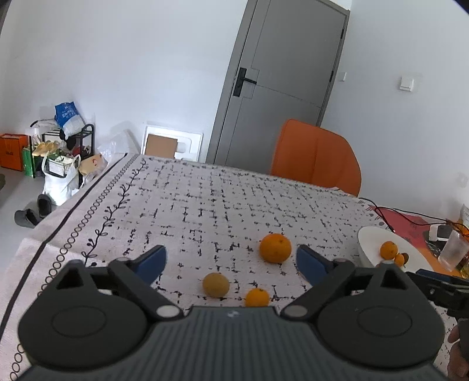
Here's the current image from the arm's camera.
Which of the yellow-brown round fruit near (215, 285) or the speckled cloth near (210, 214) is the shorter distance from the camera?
The yellow-brown round fruit.
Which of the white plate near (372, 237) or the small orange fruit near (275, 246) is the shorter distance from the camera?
The small orange fruit.
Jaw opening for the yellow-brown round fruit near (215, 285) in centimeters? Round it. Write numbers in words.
Three centimetres.
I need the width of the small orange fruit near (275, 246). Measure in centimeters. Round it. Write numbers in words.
Four centimetres.
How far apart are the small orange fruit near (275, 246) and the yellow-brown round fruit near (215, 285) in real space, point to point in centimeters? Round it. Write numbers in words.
Ten centimetres.
